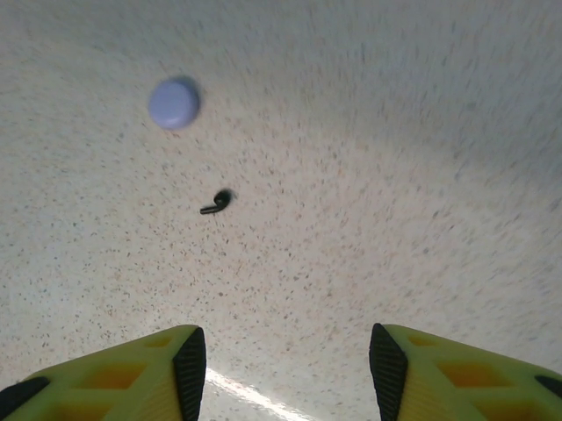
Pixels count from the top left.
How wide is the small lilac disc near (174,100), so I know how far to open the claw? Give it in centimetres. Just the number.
4.9
